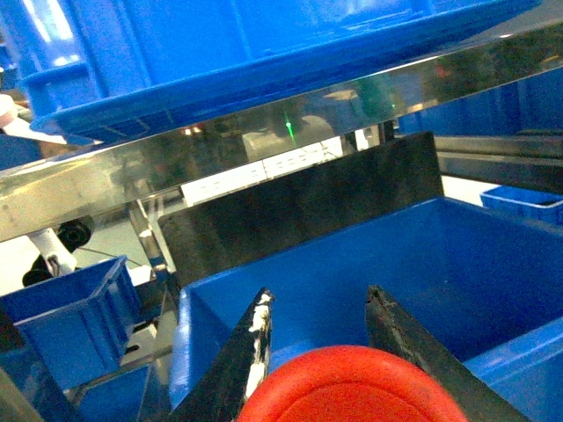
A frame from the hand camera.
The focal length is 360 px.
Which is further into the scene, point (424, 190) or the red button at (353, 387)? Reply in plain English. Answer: Point (424, 190) lies farther out.
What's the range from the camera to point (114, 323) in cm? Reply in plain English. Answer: 74.9 cm or so.
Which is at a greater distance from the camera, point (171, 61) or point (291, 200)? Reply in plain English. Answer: Point (291, 200) is the farther one.
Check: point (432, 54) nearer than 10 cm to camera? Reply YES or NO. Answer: NO
